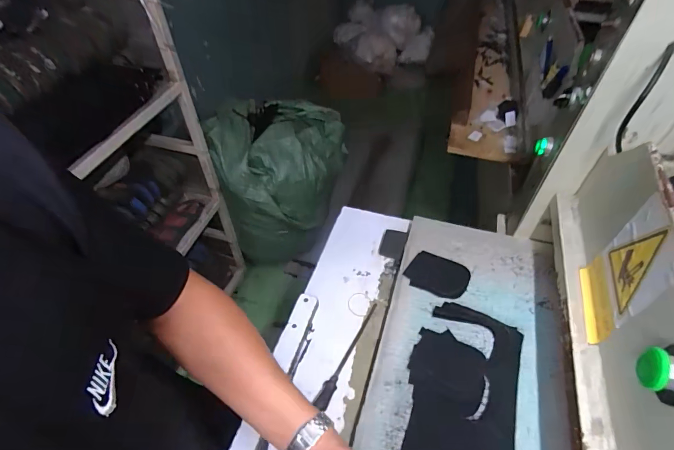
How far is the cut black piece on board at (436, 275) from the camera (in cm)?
68.3
